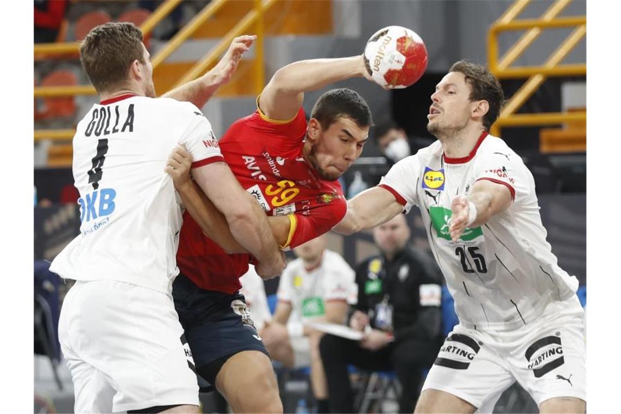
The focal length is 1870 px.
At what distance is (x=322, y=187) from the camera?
32.7 ft

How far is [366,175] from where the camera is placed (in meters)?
17.4

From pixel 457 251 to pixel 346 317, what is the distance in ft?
24.4

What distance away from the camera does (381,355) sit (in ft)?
54.5

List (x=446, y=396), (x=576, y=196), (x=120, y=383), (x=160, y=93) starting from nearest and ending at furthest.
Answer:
1. (x=120, y=383)
2. (x=446, y=396)
3. (x=576, y=196)
4. (x=160, y=93)

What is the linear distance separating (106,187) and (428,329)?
8195 mm

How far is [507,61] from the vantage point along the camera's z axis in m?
18.3

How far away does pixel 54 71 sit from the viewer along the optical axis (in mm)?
22641

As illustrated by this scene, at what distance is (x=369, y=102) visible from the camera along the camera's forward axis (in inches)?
885

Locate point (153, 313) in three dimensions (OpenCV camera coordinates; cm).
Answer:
(-68, 46, 803)

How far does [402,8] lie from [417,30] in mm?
349

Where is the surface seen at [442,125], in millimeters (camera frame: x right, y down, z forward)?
(708, -436, 10008)

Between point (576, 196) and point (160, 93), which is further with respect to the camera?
point (160, 93)

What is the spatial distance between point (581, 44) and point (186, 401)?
15926 millimetres

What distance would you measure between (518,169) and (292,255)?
8863 mm

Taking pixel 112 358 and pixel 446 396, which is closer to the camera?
pixel 112 358

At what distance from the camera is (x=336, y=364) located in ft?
54.6

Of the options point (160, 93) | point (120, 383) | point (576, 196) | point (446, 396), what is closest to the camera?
point (120, 383)

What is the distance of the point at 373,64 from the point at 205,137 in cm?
83

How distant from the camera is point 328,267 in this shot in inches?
696

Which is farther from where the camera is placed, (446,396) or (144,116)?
(446,396)

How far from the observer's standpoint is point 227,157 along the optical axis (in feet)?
31.8

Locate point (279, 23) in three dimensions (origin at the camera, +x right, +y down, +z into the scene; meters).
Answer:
(-0.36, -2.15, 21.94)
